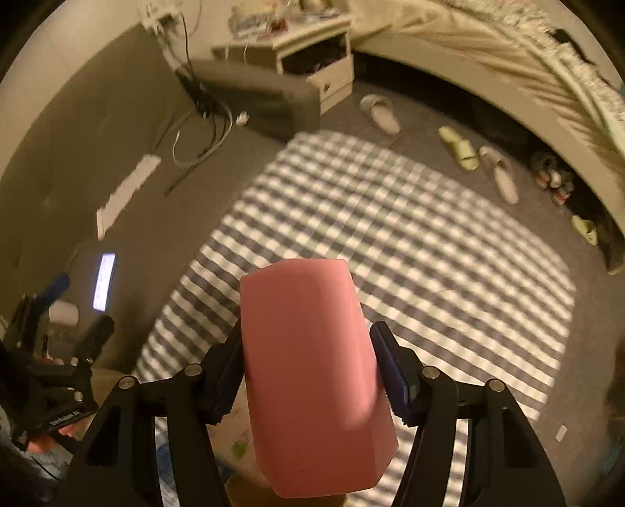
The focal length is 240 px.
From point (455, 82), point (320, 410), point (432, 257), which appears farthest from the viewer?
point (455, 82)

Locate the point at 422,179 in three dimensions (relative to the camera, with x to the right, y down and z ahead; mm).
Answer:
(112, -84, 217)

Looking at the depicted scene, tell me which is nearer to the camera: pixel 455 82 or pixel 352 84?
pixel 455 82

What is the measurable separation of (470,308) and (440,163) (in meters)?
0.843

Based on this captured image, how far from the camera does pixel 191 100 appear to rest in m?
0.616

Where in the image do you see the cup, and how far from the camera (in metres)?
[313,374], 0.082 metres

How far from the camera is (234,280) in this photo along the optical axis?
0.686ft

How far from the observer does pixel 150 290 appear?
46.0cm

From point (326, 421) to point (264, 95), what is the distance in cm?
59.6

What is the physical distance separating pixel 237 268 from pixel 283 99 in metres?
0.417

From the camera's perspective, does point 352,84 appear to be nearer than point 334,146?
No

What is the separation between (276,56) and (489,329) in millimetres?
861

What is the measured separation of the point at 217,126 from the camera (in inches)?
23.20

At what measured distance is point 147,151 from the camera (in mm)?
610

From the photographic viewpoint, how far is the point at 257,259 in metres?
0.213

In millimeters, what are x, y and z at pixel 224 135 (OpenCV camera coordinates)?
(-241, -348, 565)

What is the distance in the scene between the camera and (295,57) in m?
0.662

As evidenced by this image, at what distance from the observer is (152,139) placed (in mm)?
598
